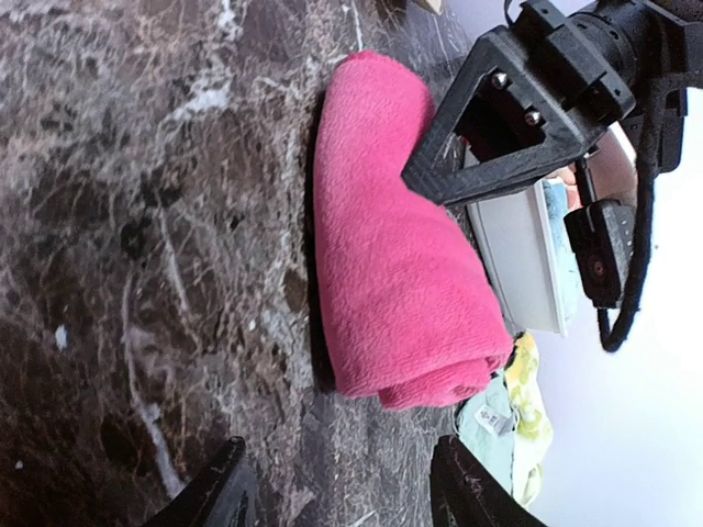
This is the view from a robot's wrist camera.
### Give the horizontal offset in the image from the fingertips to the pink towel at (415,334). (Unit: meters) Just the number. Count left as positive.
-0.024

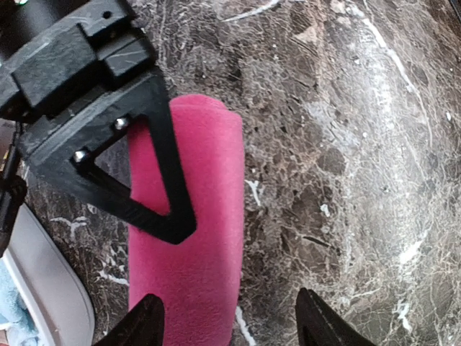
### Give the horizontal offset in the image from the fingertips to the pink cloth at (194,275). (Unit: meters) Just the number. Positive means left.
0.017

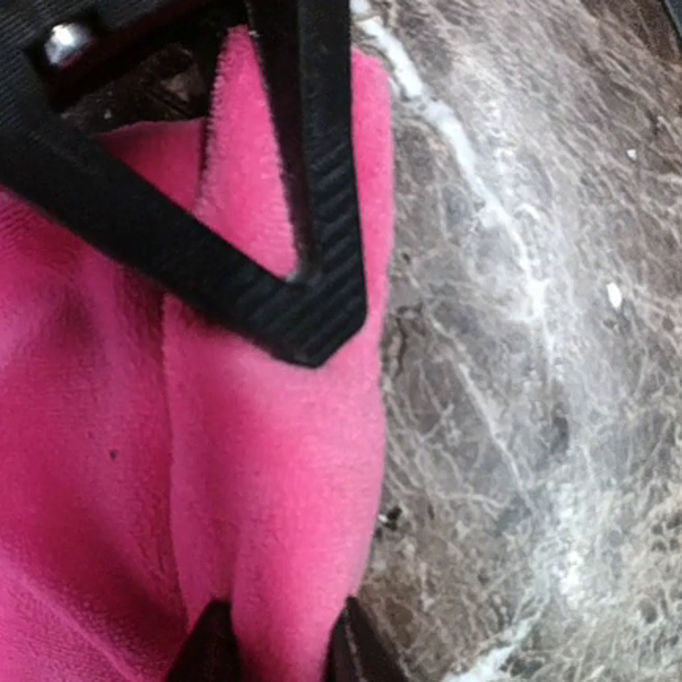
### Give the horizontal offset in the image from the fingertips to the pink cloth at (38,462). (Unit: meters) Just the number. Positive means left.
0.053

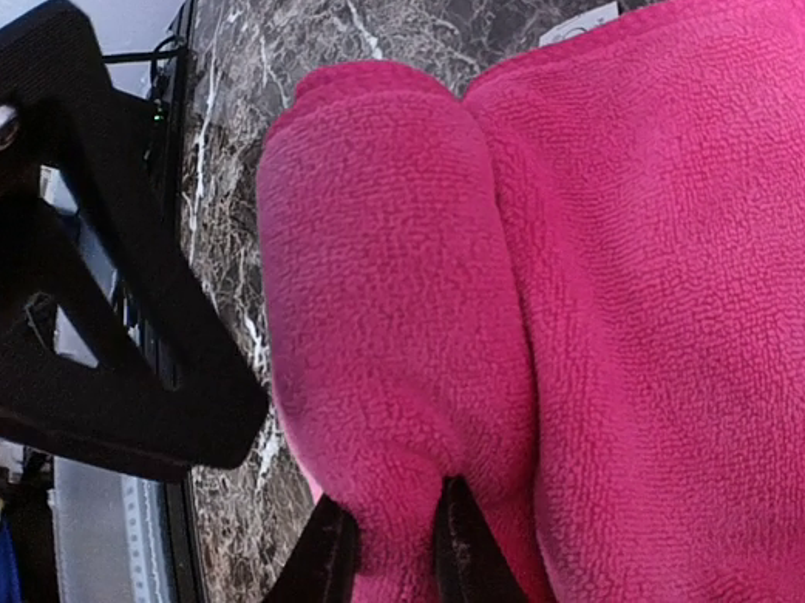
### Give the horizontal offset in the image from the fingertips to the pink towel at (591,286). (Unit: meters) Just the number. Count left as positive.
-0.036

